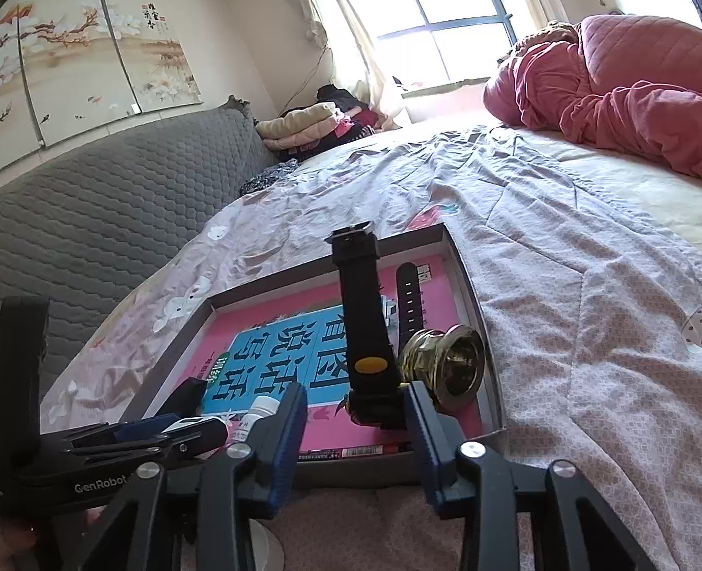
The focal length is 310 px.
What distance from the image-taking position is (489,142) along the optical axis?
1.967ft

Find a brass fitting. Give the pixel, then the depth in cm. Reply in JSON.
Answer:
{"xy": [443, 361], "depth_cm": 13.9}

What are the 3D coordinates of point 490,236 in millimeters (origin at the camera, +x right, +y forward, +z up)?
(147, 305, 54)

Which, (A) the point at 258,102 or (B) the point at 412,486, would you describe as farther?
(A) the point at 258,102

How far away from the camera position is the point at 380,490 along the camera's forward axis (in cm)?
13.2

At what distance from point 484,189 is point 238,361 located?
406 mm

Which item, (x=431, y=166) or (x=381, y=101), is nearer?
(x=431, y=166)

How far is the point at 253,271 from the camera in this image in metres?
0.500

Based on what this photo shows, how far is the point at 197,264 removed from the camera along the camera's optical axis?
2.057 ft

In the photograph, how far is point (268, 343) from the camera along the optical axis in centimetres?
28.4

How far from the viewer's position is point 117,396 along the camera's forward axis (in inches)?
12.75

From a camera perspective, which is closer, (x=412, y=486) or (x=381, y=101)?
(x=412, y=486)

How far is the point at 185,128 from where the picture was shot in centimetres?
121.2

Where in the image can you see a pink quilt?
(642, 91)

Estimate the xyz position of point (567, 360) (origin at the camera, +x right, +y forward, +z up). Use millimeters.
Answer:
(134, 155, -44)

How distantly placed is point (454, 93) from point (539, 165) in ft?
8.270

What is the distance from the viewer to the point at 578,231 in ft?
0.792

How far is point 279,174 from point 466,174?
116.7 cm

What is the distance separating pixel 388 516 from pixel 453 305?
6.17 inches
